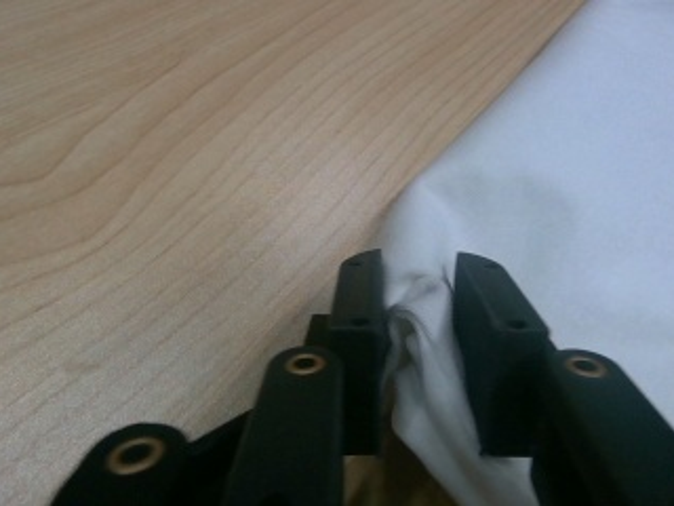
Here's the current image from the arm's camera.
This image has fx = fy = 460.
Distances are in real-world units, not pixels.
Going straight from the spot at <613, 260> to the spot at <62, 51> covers 18cm.
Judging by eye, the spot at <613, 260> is 11cm from the camera.
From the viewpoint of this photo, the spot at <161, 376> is 10cm away.
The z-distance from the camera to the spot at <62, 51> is 16cm.
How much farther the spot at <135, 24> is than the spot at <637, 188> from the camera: 3cm.
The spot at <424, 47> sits 17cm from the camera.
